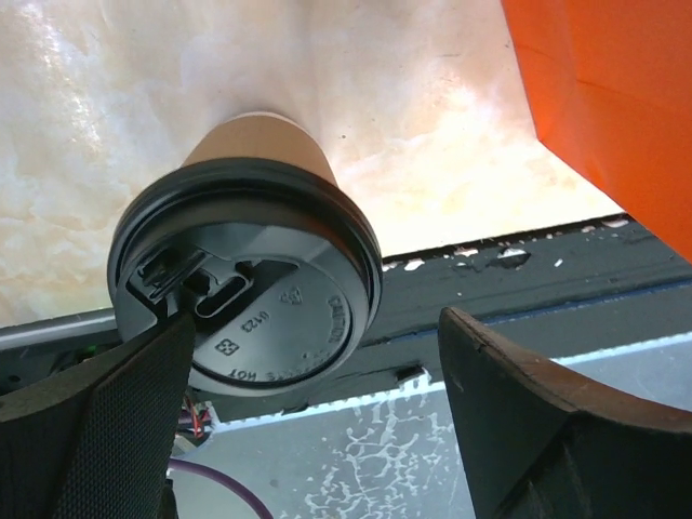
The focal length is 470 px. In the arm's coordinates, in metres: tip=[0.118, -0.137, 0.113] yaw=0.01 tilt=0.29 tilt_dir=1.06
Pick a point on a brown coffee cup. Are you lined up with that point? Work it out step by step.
Brown coffee cup: pixel (262, 135)
Spot straight below the gripper: (315, 320)
Gap right in the image ≈ -0.012 m
Gap up in the image ≈ 0.040 m
Image right, in the arm's axes = (cos(yaw), sin(yaw)) = (cos(0.01), sin(0.01)) = (1.000, 0.010)
Image up, in the arm's axes = (-sin(yaw), cos(yaw)) = (-0.010, 1.000)
Move = gap right · image right + gap up · image up = -0.012 · (1.000, 0.010) + 0.040 · (-0.010, 1.000) = (-0.012, 0.040) m
New position = tip + move = (0.118, -0.137) + (-0.012, 0.040) = (0.106, -0.097) m
Length of the move = √((-0.012)² + 0.040²) = 0.042 m
Lined up (within 0.02 m)? 0.042 ≥ 0.02, so no
